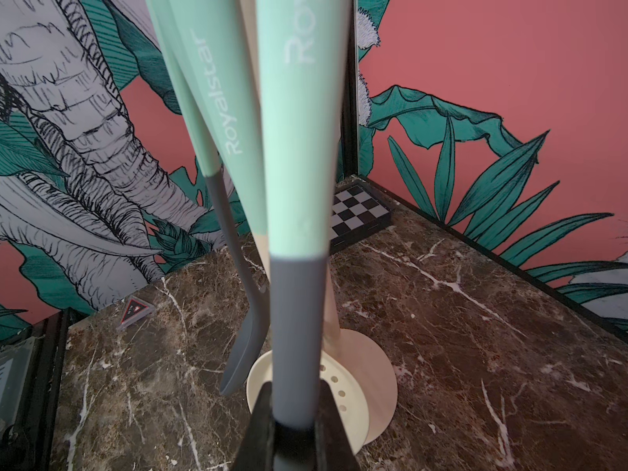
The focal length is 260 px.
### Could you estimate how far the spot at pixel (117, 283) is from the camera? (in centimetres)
53.8 centimetres.

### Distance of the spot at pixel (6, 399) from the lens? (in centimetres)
38.0 centimetres.

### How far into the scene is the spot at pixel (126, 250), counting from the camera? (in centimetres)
51.3 centimetres.

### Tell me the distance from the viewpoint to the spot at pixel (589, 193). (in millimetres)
359 millimetres.

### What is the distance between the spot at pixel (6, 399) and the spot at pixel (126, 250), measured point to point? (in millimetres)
283 millimetres.

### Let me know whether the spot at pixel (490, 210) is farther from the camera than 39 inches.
No.

